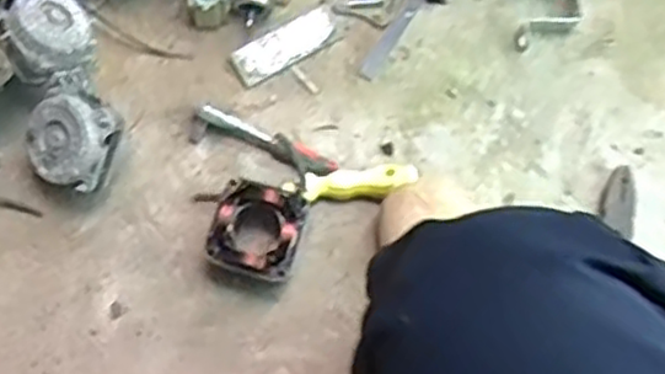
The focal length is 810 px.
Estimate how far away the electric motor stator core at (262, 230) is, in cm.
75.6
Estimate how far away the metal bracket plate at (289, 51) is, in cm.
83.6
